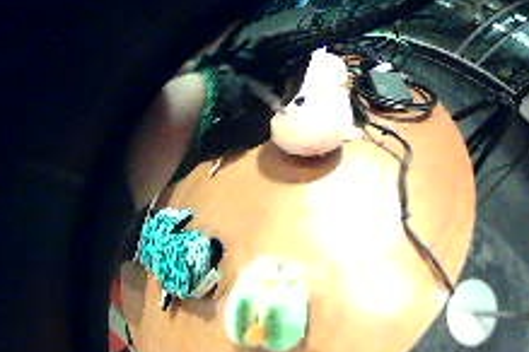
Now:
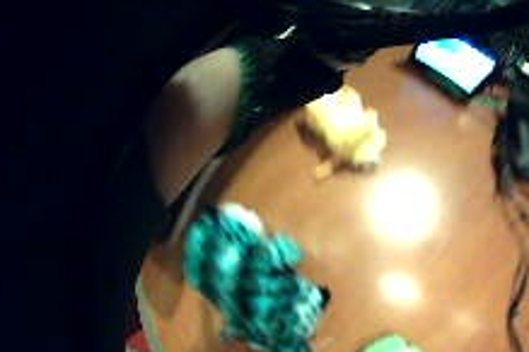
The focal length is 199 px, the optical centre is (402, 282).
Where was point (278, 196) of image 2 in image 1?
[192, 193]
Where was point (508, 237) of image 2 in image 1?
[374, 155]
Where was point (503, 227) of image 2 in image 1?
[366, 149]
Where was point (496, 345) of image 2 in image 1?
[396, 252]
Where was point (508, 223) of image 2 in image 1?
[371, 144]
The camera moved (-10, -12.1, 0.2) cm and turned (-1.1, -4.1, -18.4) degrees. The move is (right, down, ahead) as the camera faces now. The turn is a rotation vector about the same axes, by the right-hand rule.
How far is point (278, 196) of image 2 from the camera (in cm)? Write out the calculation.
Match in image 1: (192, 193)
Lens distortion: too large to triangulate
Depth: about 15.3 cm
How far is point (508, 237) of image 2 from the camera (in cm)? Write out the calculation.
Match in image 1: (374, 155)
Lens distortion: too large to triangulate
Depth: about 22.7 cm
